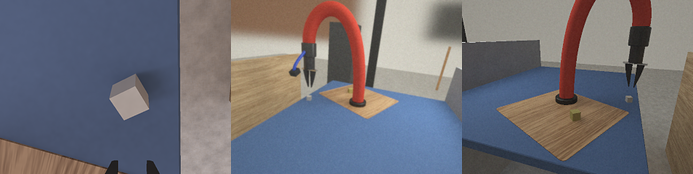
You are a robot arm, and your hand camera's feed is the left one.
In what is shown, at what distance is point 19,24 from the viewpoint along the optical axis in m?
0.159

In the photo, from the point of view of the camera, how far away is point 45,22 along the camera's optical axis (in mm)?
156

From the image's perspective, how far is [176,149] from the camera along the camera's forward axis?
19.9 centimetres

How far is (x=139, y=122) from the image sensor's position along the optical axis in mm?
189

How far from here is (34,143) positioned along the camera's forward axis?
8.34 inches

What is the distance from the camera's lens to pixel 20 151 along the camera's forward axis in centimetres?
21.6

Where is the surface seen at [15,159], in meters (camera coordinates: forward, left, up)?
(0.222, 0.100, -0.072)

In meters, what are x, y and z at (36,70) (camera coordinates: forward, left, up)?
(0.175, 0.064, 0.013)

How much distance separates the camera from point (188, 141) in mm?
963

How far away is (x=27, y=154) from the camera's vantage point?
0.217 meters

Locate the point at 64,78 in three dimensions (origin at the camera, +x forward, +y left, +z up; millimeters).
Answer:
(175, 41, 7)

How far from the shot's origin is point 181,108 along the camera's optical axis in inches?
34.84
